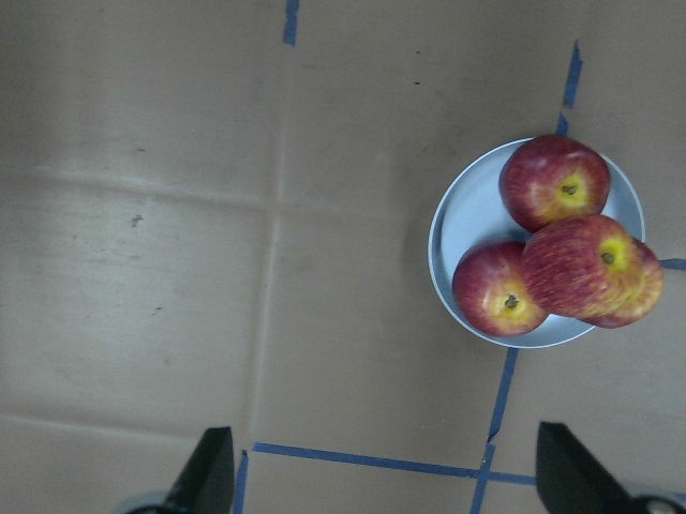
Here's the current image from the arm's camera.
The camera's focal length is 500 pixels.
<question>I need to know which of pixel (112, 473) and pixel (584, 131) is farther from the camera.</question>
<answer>Pixel (112, 473).</answer>
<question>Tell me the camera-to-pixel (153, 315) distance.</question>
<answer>Around 0.451 metres.</answer>
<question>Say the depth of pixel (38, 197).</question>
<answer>Around 0.427 metres.</answer>
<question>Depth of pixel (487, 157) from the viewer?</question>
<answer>Around 0.406 metres.</answer>
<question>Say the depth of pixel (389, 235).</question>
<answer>Around 0.436 metres.</answer>
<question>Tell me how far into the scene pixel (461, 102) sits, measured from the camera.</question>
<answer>Around 0.411 metres.</answer>
